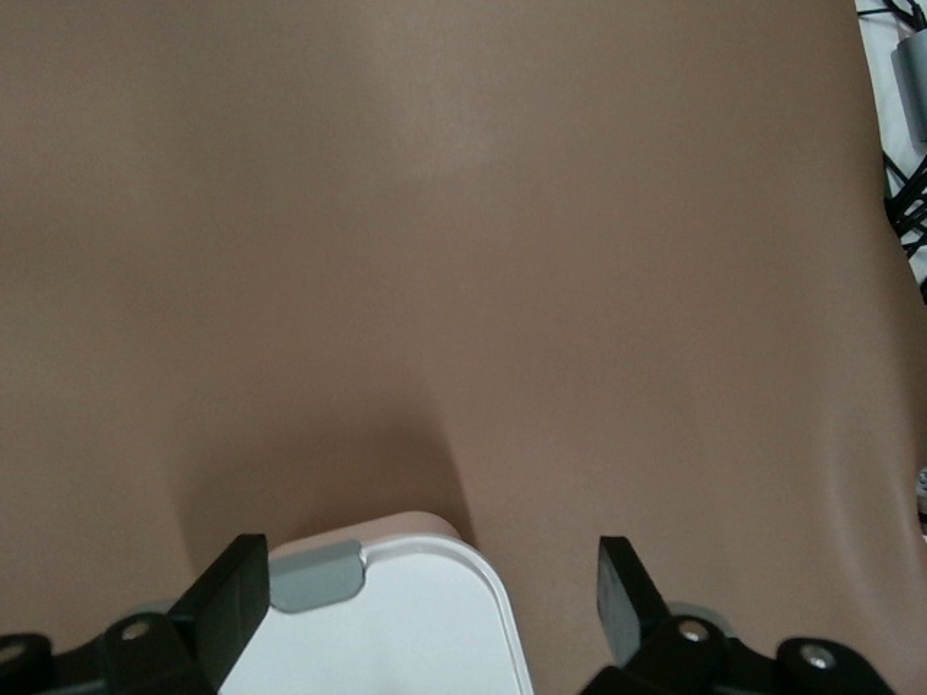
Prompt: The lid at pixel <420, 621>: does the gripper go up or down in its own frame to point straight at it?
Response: down

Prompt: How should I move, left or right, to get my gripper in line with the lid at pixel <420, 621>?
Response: left

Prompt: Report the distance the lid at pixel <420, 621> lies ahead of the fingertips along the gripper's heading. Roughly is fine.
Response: about 0.19 meters

